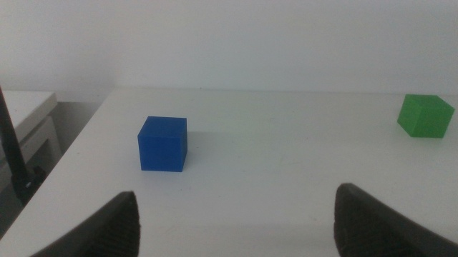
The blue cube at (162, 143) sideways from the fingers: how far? 3.3 in to the left.
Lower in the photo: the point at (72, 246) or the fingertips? The point at (72, 246).
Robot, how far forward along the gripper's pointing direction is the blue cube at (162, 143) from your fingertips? 10.0 in.
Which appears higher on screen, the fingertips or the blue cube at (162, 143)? The blue cube at (162, 143).
